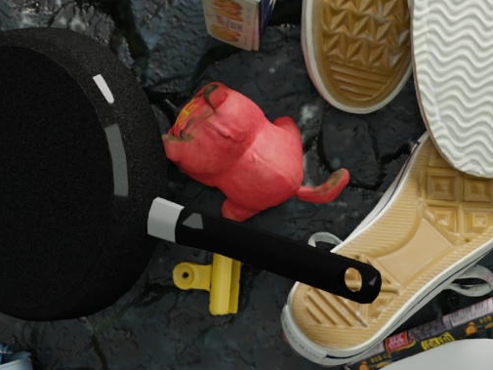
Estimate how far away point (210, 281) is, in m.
0.63
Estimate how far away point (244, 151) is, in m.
0.57
